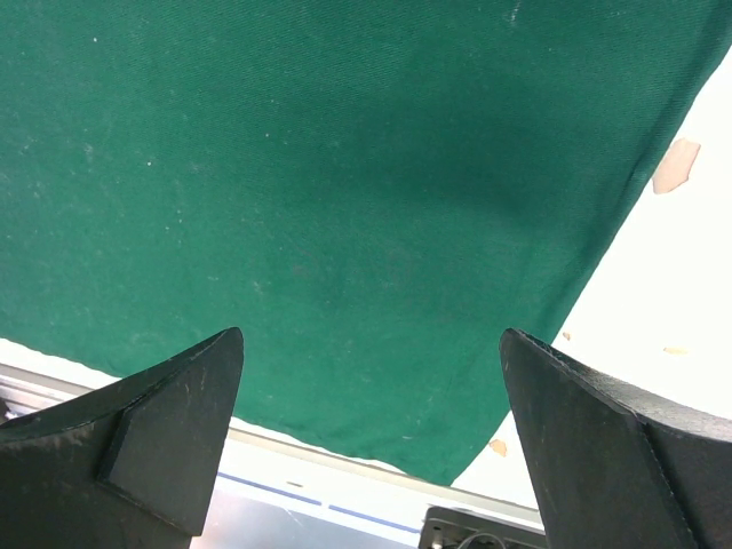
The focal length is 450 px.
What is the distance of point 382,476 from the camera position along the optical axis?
334mm

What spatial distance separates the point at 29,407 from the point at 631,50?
0.530 metres

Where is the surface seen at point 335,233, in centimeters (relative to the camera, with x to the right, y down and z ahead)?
(-1.7, -2.1, 19.6)

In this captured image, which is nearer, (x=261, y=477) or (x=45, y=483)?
(x=45, y=483)

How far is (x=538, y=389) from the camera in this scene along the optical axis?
0.116m

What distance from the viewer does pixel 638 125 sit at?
0.463 ft

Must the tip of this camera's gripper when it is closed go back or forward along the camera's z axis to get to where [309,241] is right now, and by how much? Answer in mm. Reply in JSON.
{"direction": "forward", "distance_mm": 53}

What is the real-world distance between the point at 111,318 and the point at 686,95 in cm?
31.0

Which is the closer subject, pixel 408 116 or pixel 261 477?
pixel 408 116

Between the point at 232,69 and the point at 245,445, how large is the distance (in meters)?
0.291

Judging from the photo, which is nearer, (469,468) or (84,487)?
(84,487)

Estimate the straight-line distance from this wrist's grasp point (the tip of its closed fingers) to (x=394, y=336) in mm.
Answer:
82

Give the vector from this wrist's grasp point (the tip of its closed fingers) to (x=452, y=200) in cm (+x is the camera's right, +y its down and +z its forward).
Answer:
(3.1, -4.9, 2.4)

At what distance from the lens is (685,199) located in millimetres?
156

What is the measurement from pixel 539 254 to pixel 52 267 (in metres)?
0.267

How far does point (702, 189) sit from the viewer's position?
152mm

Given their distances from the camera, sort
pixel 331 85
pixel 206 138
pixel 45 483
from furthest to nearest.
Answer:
pixel 206 138, pixel 331 85, pixel 45 483

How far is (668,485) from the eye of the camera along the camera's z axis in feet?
0.211

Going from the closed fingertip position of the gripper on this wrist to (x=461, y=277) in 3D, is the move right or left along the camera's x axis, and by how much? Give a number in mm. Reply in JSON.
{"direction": "right", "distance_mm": 39}

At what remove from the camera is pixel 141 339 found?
0.289 m

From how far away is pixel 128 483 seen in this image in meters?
0.080

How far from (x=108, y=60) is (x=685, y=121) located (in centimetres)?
20.5

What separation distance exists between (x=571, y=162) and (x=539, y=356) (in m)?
0.076

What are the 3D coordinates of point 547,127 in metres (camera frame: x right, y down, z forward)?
(0.057, -0.051, 0.149)

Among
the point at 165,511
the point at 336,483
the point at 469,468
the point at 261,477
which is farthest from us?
the point at 261,477

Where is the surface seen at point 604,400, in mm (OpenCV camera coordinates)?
(43, 23, 85)

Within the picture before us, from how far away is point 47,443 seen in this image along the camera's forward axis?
2.40 inches
